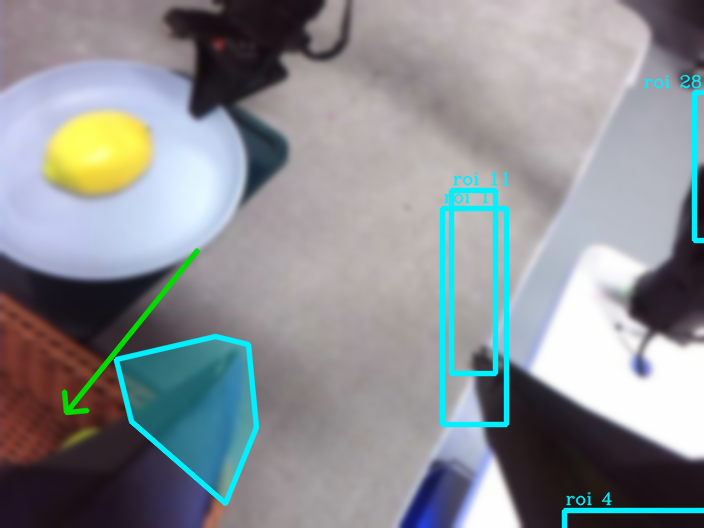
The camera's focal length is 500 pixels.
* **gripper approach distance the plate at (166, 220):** 29.8 cm
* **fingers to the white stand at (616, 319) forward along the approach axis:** 29.0 cm
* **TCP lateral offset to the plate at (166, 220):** left by 16.5 cm
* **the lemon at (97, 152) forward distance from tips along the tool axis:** 28.0 cm
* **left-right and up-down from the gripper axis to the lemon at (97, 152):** left by 20.4 cm / up by 1.7 cm
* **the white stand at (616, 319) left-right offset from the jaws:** right by 23.0 cm
